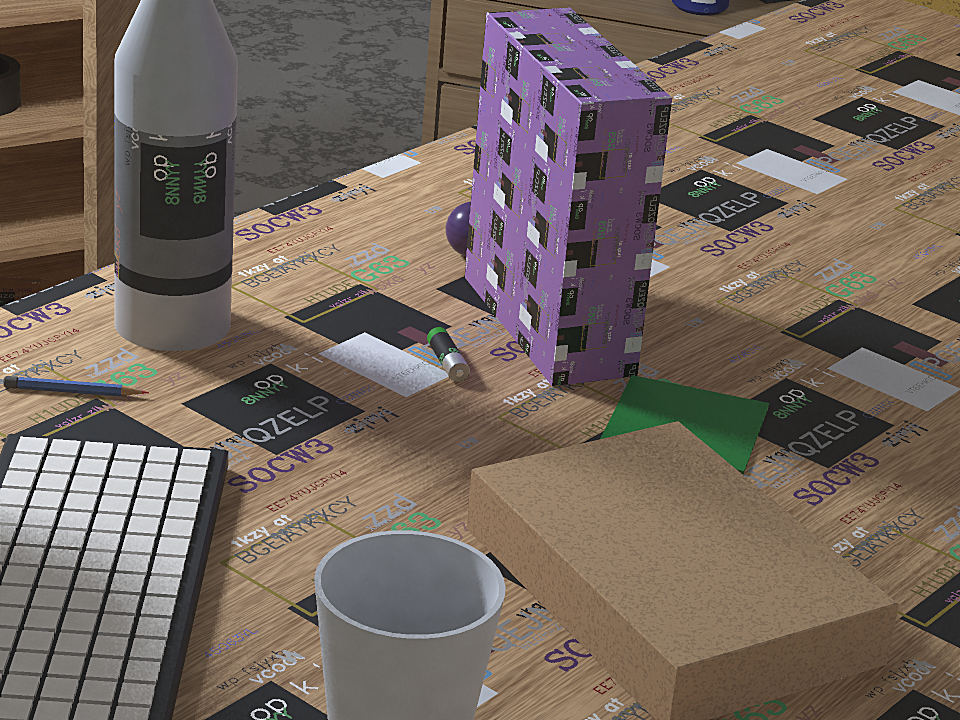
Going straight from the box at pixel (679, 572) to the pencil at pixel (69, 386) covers 0.42 m.
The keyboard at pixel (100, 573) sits 1.21 m from the camera.
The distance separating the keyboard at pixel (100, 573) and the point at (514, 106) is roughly 0.44 m.
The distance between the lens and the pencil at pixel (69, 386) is 1.41 m.
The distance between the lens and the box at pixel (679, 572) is 1.21 m.
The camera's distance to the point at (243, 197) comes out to 3.78 m.
